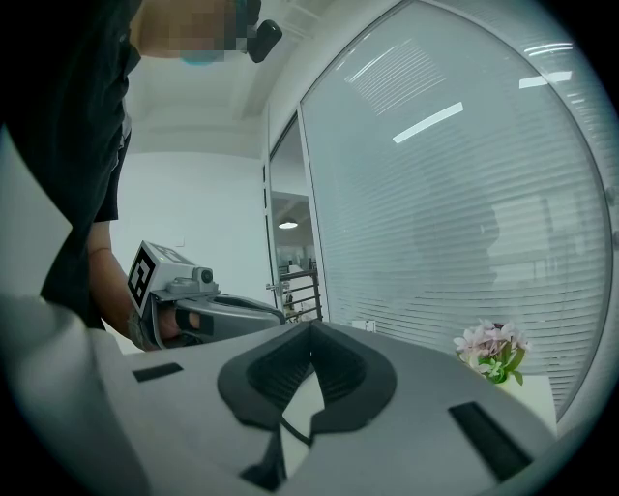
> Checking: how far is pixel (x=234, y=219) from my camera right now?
About 146.1 cm.
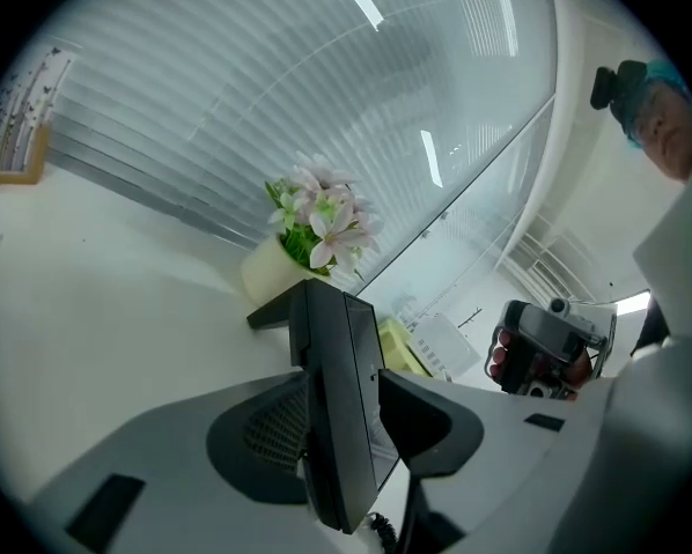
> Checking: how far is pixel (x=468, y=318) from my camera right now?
About 288.6 cm.
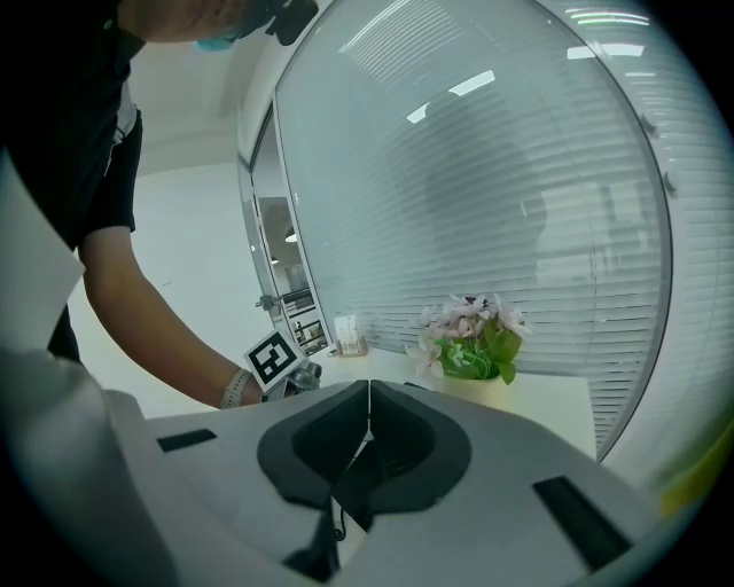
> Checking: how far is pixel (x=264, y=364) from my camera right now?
About 19.4 cm.
